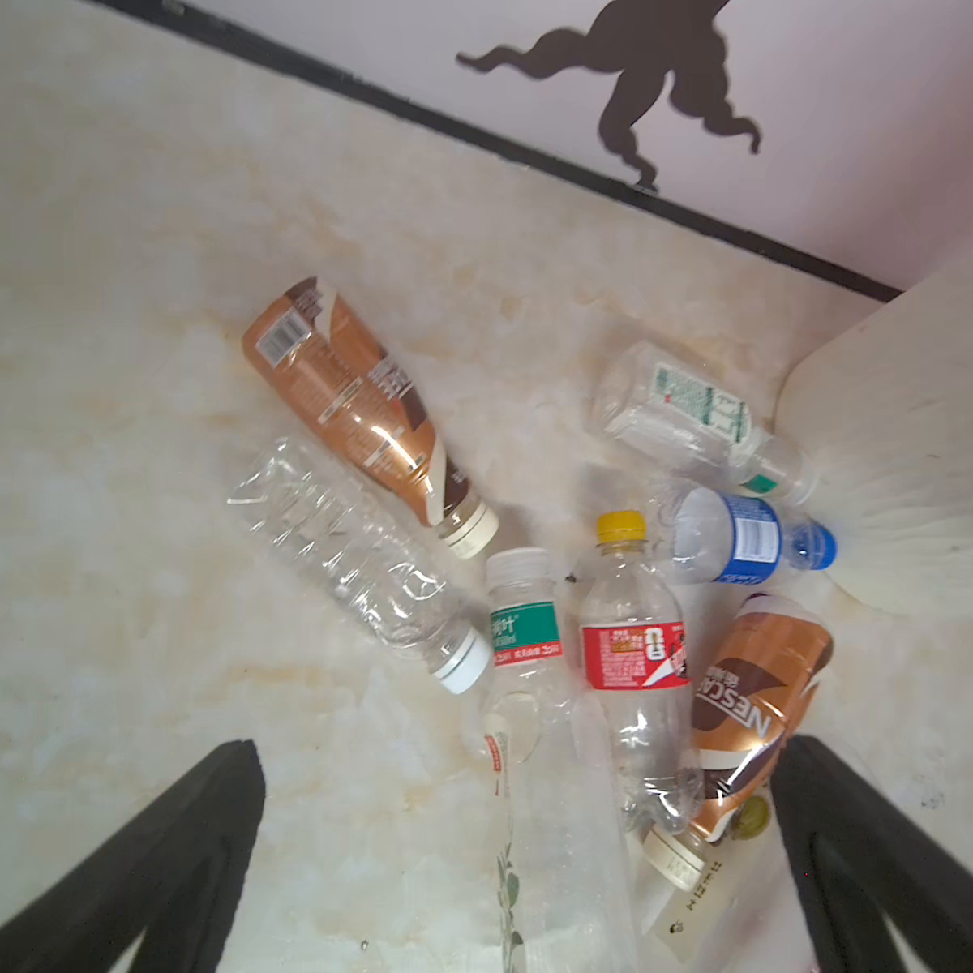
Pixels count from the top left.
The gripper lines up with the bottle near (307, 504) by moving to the left.
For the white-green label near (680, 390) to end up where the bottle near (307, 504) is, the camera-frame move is 225 mm left, 66 mm down and 32 mm back.
